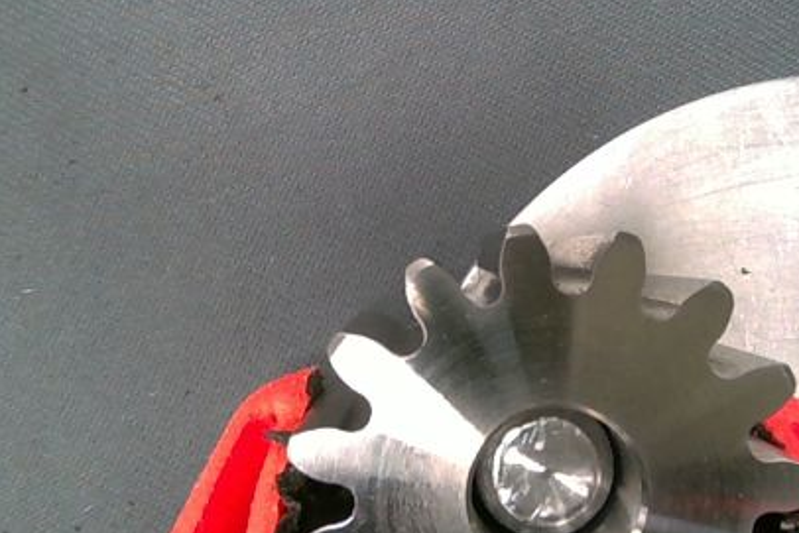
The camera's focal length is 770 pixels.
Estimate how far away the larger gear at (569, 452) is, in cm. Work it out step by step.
True size ≈ 4.6 cm
Edge pixels: (290, 452), (778, 452)
Size in pixels = 778 - 290 = 488 px
Depth = focal length * true size / size in pixels = 770 * 4.6 / 488 = 7.3 cm
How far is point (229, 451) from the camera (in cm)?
8.1
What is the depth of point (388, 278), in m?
0.11
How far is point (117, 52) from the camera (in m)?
0.11
